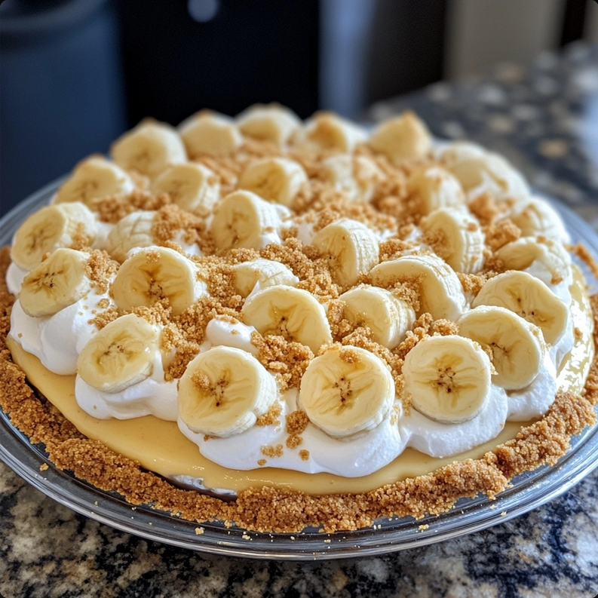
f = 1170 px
### I'd like to know the distance between pixel (504,405) and the sliced banana with brown seeds located at (225,392).
about 0.104m

### Pixel (533,226) is it farther from camera than the sliced banana with brown seeds located at (225,392)? Reply YES or NO.
YES

### Distance of pixel (504,405) from the lens?
about 0.432m

